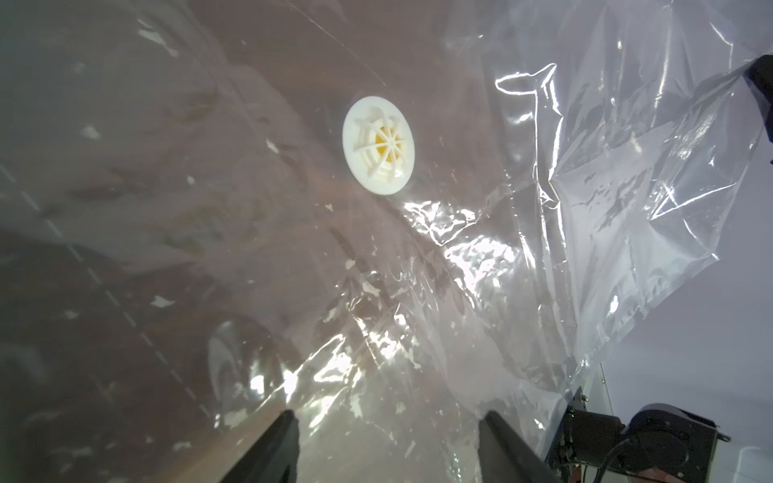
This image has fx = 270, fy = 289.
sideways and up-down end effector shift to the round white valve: left by 4 mm, then up by 61 mm
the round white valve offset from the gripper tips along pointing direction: 119 mm
